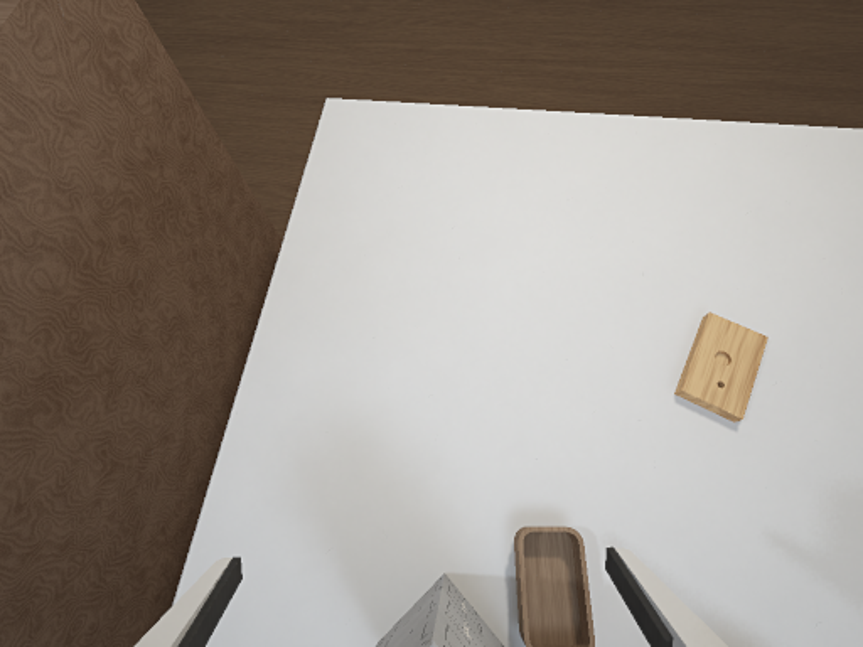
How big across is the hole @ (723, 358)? 12 mm.
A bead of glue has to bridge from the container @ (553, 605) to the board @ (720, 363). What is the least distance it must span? 127 mm.
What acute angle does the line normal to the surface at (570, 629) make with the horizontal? 89 deg.
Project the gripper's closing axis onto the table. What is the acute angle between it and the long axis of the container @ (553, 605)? 88 deg.
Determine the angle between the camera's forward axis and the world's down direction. 24 deg.
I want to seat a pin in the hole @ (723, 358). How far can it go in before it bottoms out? 4 mm.
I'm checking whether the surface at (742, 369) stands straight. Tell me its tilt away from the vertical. 90 deg.
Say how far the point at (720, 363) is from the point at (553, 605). 209 mm.
